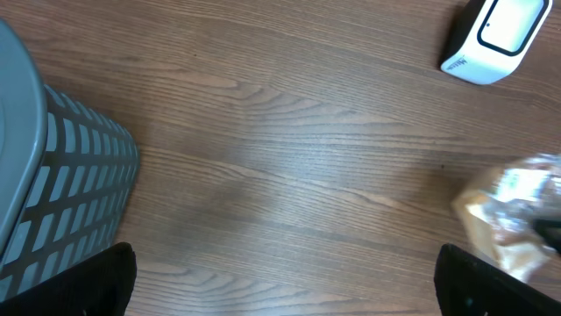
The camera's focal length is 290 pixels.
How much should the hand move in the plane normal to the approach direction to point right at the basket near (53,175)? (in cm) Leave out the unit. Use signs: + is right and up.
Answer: -15.7, -2.4
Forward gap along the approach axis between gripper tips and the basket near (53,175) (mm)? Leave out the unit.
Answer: 98
